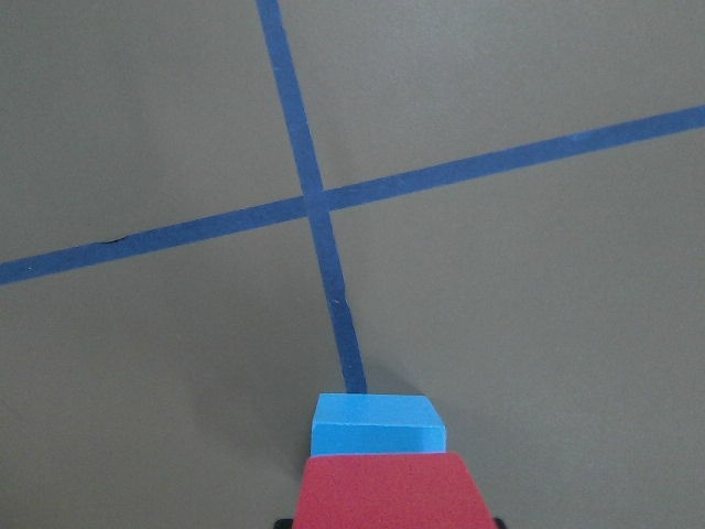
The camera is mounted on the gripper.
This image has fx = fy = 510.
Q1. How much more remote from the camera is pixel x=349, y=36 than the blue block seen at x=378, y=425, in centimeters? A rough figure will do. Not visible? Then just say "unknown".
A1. about 5 centimetres

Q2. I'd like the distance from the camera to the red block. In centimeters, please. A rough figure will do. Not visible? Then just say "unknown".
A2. about 14 centimetres

